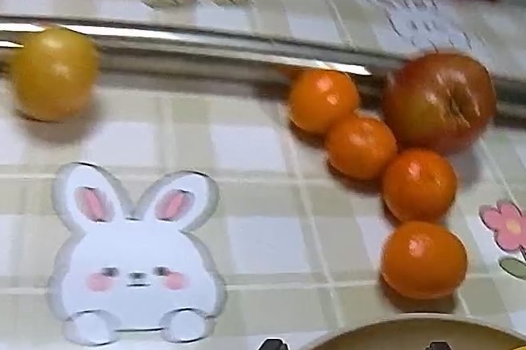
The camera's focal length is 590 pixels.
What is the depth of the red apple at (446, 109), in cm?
31.8
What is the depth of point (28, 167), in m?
0.24
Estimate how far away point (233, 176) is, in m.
0.28
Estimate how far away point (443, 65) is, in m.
0.31
